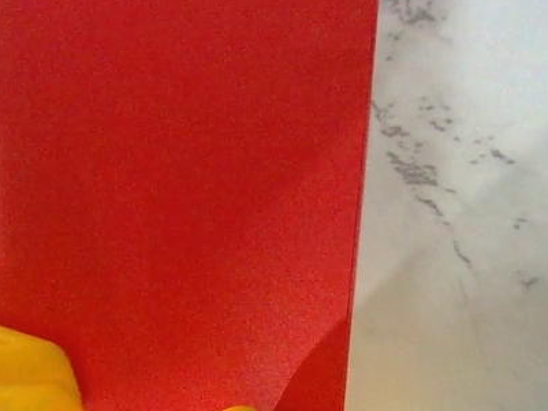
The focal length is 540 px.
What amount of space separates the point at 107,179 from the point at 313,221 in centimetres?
5.1

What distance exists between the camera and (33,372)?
0.10 metres

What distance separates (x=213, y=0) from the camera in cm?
8.5

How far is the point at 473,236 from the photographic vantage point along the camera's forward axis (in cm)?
6.5

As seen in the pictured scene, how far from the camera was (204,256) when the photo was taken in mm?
96

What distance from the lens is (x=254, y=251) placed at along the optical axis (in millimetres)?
88

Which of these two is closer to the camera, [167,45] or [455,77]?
[455,77]

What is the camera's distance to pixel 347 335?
7.8 centimetres

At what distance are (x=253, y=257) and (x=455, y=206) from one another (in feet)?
0.11

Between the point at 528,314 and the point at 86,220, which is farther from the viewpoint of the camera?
the point at 86,220

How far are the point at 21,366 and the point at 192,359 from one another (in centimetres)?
3.2

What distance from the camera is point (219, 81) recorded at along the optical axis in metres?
0.09

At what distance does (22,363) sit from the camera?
0.10 meters

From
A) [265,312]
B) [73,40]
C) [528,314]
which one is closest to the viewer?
[528,314]

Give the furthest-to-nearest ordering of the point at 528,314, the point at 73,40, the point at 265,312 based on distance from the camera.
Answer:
the point at 73,40 > the point at 265,312 > the point at 528,314

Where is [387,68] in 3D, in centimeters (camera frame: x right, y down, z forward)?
(1.4, -1.7, 6.9)

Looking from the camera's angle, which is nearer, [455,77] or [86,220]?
[455,77]

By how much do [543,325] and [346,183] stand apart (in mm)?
30

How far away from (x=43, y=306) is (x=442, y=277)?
102 mm

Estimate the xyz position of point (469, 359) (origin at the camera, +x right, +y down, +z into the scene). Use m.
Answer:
(0.025, 0.019, 0.067)

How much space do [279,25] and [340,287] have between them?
3.9 cm

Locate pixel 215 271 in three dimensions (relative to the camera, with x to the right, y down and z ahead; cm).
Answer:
(-1.0, 1.2, 9.4)

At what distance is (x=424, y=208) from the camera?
0.225 ft
